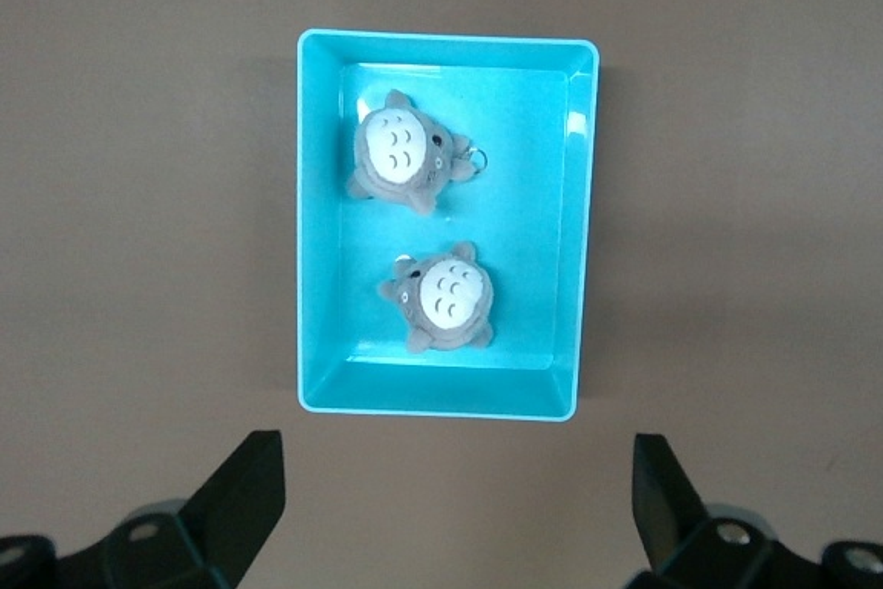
Quick check: fingertips to the small plush toy at pixel (x=445, y=293), along the approach axis, how far (centimeters)? Answer: about 37.2 centimeters
Align with the small plush toy at pixel (x=445, y=293): left or right? Answer: left
